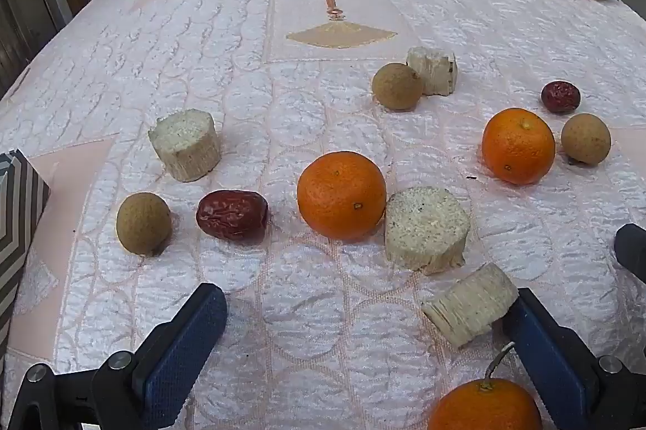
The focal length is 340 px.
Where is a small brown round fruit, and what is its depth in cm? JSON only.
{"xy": [398, 86], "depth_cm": 16.0}
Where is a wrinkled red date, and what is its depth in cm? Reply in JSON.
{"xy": [225, 214], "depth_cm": 11.7}
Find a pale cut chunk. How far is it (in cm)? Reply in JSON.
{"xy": [185, 139], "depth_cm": 13.5}
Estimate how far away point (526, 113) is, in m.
0.135
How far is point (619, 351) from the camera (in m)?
0.097
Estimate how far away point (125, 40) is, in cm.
24.2
